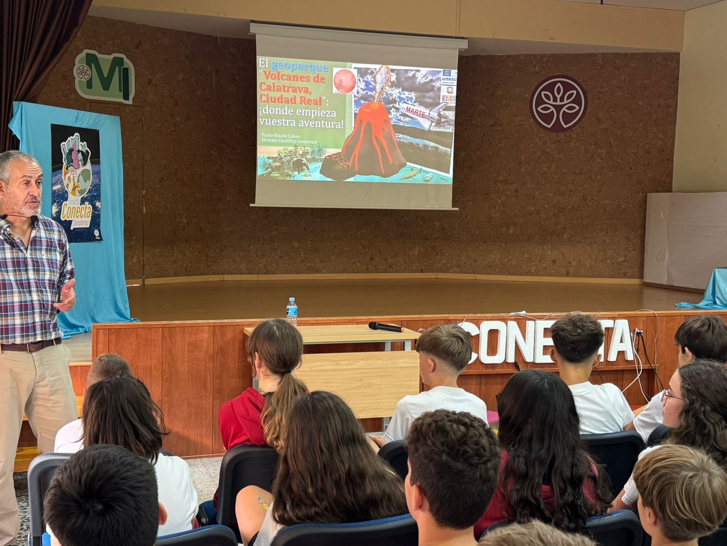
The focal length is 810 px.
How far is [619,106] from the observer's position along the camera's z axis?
34.8ft

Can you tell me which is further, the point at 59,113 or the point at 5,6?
the point at 59,113

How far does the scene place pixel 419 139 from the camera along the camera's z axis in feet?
30.1

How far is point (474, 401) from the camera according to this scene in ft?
9.11

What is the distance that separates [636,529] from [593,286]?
29.5ft

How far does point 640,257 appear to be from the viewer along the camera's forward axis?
1084 centimetres

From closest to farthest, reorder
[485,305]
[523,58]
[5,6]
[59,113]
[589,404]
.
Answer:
[589,404], [5,6], [59,113], [485,305], [523,58]

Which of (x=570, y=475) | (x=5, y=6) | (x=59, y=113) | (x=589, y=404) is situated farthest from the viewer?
(x=59, y=113)

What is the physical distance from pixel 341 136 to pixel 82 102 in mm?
2761

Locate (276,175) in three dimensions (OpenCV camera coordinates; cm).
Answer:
(-94, -105, 868)

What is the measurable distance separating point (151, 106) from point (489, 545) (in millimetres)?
8743

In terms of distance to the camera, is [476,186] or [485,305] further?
[476,186]

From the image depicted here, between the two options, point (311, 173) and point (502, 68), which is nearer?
point (311, 173)

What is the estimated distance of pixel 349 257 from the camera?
1087cm

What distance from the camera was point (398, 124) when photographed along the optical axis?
354 inches

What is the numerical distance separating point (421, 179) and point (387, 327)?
4642 mm

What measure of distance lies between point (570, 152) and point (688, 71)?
5.69ft

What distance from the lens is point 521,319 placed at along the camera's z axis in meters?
5.19

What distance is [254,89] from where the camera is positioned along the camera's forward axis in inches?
395

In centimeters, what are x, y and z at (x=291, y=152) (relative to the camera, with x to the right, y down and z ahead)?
(-77, -129, 863)

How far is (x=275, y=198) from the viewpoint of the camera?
8.76 m

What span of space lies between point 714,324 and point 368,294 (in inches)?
221

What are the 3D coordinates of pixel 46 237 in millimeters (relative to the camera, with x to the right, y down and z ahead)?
(-1231, -138, 3114)
